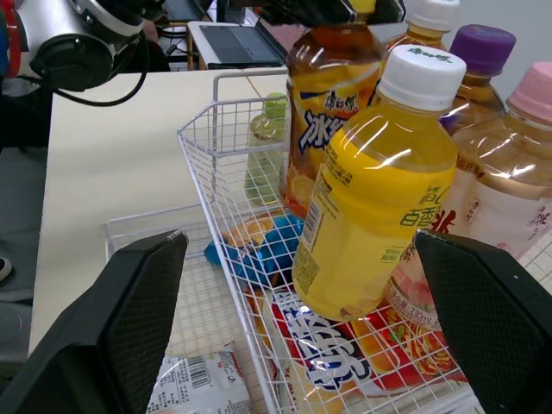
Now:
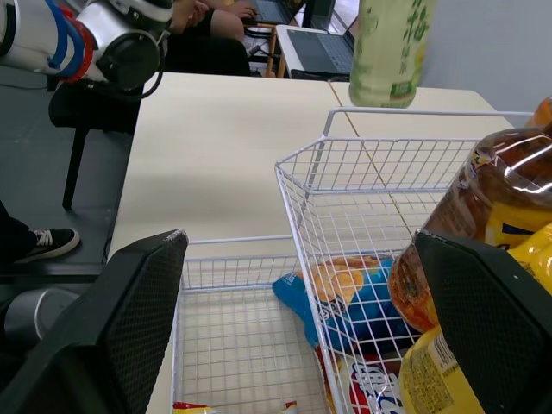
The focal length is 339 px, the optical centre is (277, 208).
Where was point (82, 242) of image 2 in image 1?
[15, 270]
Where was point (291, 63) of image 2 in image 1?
[208, 57]
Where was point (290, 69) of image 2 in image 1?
[207, 63]
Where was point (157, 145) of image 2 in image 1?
[75, 144]
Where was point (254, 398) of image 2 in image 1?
[197, 348]
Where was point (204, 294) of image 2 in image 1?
hidden
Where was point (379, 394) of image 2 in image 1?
[295, 310]
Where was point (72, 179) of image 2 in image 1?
out of view
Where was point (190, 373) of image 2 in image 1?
hidden
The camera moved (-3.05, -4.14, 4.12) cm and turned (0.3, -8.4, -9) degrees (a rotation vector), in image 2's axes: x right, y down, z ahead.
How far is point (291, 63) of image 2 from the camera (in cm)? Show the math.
In image 1: (208, 57)
Lens distortion: small
Corrected for the turn = (208, 57) rotated by (-0.3, 8.4, 9) degrees = (282, 56)
Disparity in x = 282 − 291 = -9 px, too small to triangulate
Depth by eye ≈ 100.7 cm
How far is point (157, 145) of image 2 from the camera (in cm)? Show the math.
In image 1: (75, 144)
Lens distortion: small
Corrected for the turn = (75, 144) rotated by (-0.3, 8.4, 9) degrees = (148, 125)
Disparity in y = 125 − 145 = -20 px
Pixels from centre = 125 − 208 = -83 px
Depth = (focal length × move down − pixels from centre × move ahead) ÷ disparity = (339 × (-4.14) − (-83) × 4.12) ÷ (-20) = (-1403.46 − (-341.96)) ÷ (-20) = -1061.5 ÷ (-20) = 53.1 cm
